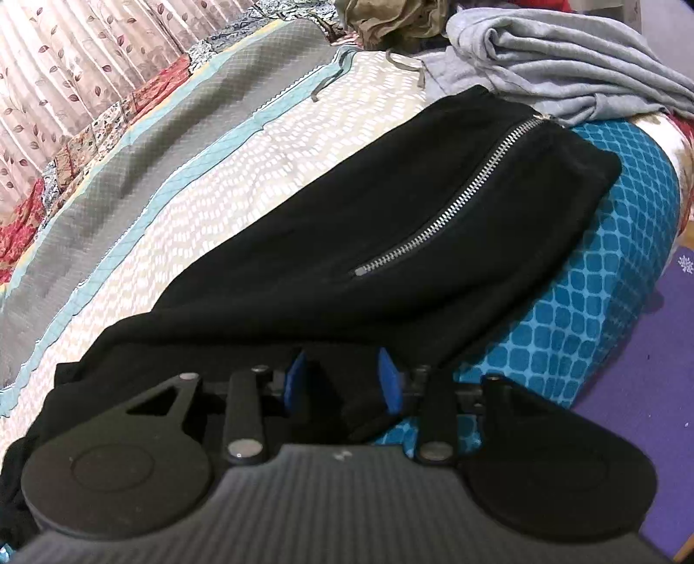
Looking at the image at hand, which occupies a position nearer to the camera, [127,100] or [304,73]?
[304,73]

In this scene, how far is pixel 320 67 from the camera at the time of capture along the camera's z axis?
1.435 ft

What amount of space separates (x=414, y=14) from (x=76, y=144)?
3.549 feet

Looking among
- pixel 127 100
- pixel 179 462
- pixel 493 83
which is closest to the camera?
pixel 179 462

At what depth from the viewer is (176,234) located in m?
0.334

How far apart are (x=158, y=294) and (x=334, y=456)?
288 millimetres

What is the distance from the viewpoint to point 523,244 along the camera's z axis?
0.480 feet

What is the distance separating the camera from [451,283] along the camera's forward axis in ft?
0.474

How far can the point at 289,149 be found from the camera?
31.6 cm

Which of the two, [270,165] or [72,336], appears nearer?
[270,165]

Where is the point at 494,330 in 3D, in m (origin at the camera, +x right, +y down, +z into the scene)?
(0.073, 0.024, 0.138)

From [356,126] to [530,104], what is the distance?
0.161 m

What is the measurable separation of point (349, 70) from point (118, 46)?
1148 millimetres

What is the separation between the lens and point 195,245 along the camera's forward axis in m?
0.297

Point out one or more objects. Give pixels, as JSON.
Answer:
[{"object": "silver zipper", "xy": [454, 207]}, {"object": "purple mat", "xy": [651, 369]}]

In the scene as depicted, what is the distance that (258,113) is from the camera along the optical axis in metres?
0.439

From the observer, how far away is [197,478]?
0.147ft

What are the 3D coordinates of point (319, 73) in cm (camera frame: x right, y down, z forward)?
(-2.9, -31.2, 42.2)
